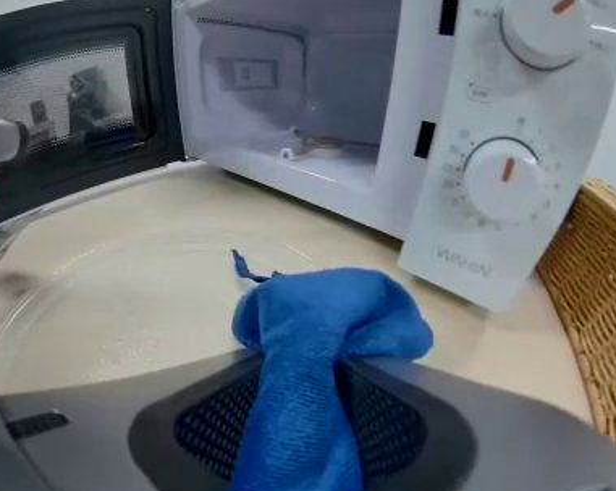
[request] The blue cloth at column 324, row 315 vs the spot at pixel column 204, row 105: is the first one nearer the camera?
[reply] yes
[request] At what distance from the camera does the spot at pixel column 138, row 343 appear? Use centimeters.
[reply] 12.4 cm
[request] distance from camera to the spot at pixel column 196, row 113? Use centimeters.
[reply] 30.1 cm
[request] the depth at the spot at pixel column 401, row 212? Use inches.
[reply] 7.1 in
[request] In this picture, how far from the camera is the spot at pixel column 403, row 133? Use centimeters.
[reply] 15.4 cm
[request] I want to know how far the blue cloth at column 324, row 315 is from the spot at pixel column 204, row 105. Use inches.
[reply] 13.7 in
